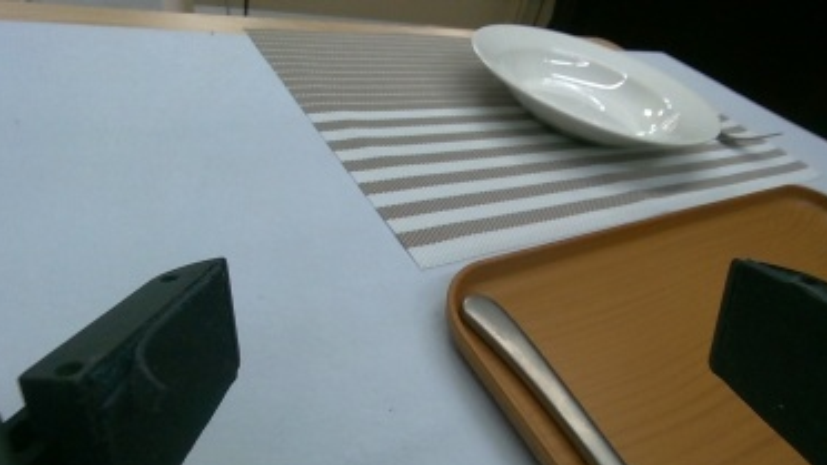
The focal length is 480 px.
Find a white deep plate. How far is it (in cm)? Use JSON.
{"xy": [588, 90], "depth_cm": 45.6}
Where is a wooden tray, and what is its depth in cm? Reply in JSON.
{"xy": [610, 294], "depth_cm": 24.3}
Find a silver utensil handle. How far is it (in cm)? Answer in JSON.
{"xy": [485, 317], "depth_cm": 20.1}
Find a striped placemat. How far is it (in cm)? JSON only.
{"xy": [483, 185], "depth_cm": 30.0}
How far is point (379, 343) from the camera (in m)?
0.191
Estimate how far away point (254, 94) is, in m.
0.318
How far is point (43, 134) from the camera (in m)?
0.239
